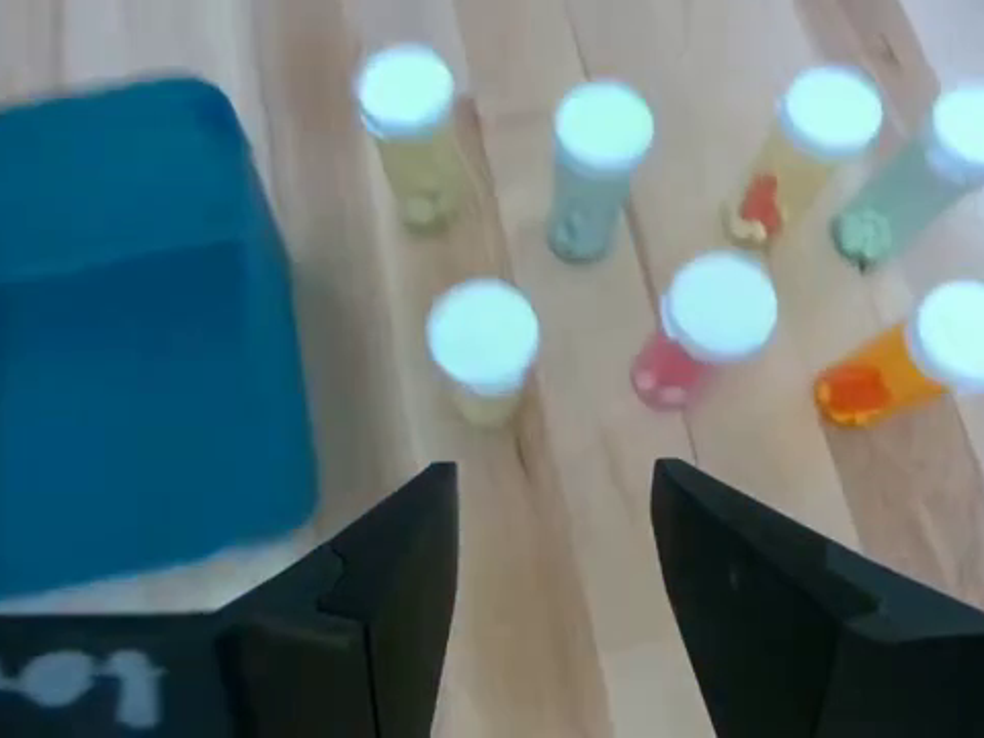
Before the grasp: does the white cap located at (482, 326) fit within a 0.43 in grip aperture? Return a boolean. false
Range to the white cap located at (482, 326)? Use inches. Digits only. 6
